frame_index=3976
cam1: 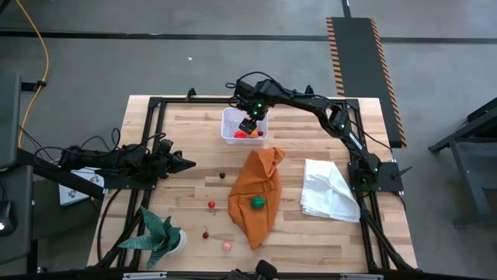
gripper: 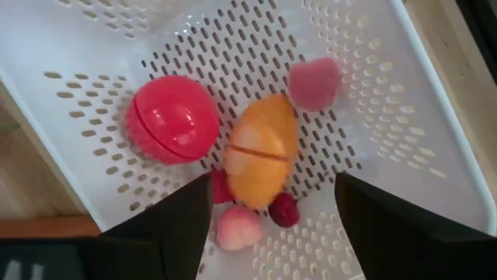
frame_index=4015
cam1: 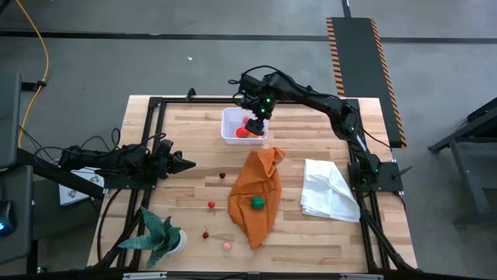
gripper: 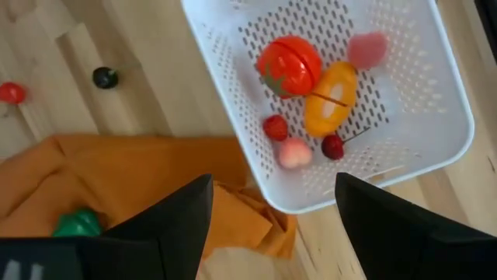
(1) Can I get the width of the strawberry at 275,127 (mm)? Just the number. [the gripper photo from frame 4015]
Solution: 24
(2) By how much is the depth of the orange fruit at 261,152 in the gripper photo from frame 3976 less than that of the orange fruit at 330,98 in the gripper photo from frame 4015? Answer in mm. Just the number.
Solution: 69
